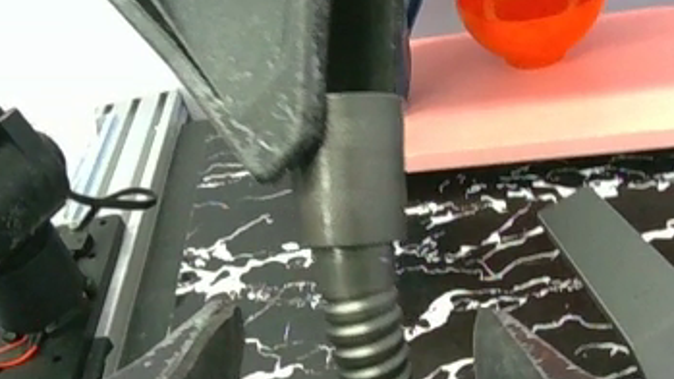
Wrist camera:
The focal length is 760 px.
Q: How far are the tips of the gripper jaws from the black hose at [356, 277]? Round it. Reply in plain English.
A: I'd put it at 2 cm.
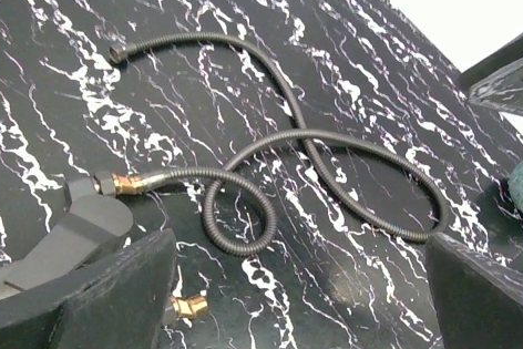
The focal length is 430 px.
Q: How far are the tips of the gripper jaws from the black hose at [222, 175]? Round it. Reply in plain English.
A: I'd put it at 36 cm.
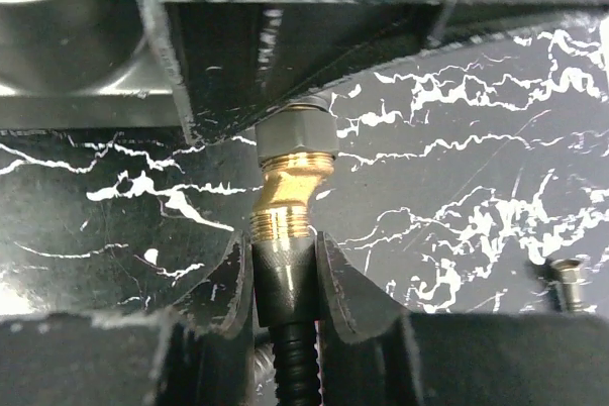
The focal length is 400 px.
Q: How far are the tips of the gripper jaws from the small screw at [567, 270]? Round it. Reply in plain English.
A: I'd put it at 28 cm.
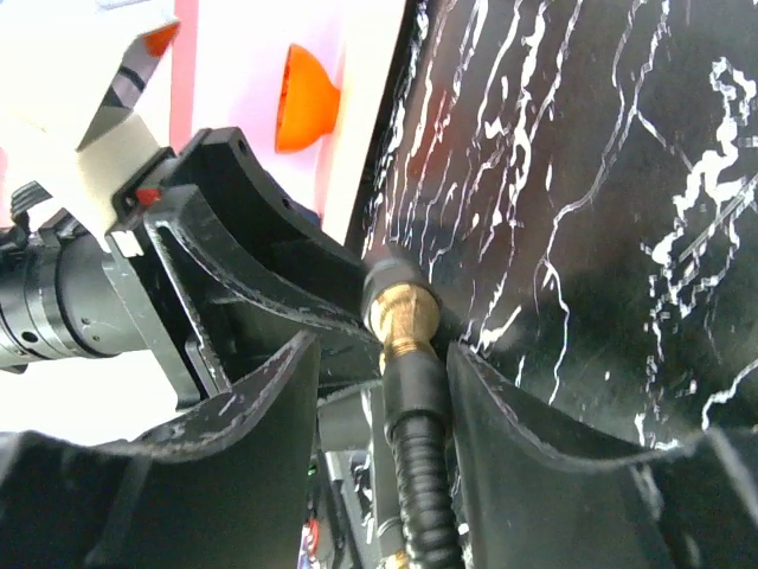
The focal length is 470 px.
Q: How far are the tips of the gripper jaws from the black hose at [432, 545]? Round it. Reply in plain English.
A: I'd put it at 6 cm.
